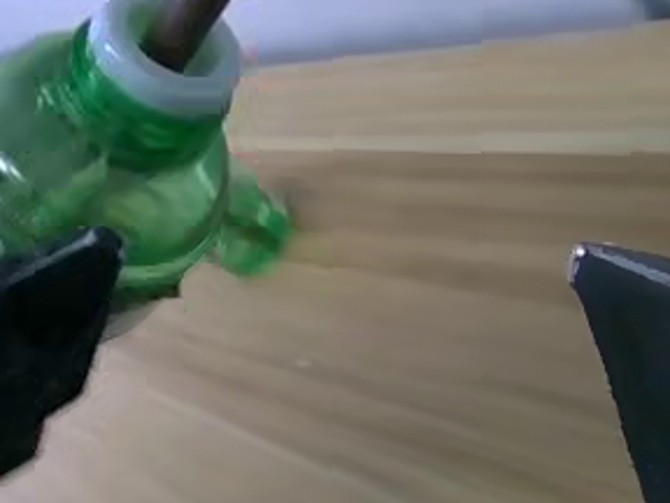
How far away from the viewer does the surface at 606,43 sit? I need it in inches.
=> 13.1 inches.
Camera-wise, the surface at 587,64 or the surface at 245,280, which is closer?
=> The surface at 587,64.
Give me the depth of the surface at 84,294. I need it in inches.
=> 6.2 inches.
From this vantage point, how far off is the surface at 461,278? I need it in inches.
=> 13.3 inches.
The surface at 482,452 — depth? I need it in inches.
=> 11.9 inches.
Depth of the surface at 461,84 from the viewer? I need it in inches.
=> 14.7 inches.
